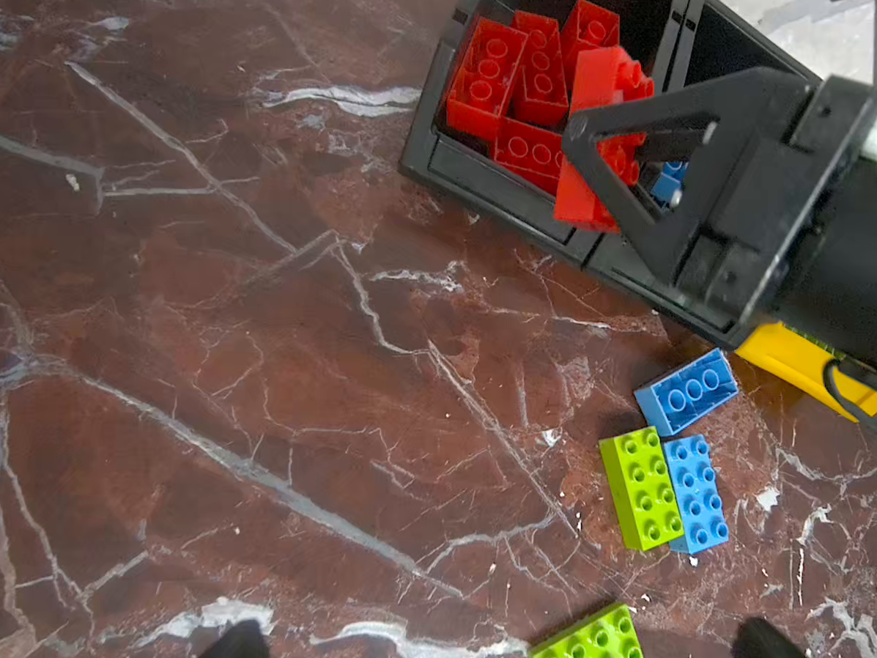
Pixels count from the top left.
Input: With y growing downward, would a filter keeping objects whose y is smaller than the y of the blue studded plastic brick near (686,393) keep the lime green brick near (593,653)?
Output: no
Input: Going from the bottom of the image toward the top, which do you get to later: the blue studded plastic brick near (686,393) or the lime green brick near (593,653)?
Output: the blue studded plastic brick
